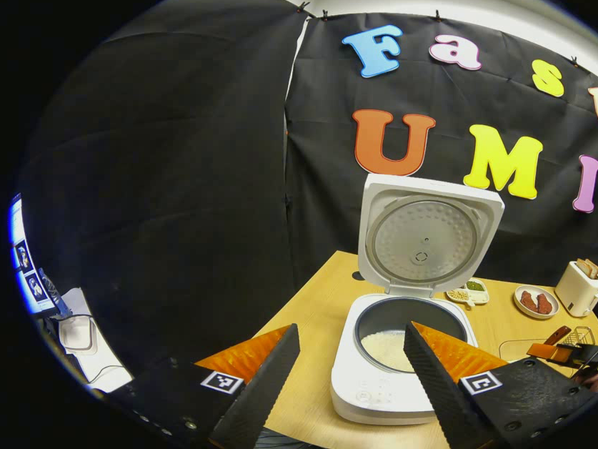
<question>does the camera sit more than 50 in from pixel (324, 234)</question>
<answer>No.</answer>
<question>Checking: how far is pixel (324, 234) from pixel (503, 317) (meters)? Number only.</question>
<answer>0.798</answer>
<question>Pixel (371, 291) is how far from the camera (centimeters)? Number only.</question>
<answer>62.1</answer>
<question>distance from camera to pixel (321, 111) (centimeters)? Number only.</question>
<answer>83.3</answer>
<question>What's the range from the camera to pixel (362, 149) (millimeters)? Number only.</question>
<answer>828</answer>
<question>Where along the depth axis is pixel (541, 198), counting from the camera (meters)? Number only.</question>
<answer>0.500</answer>
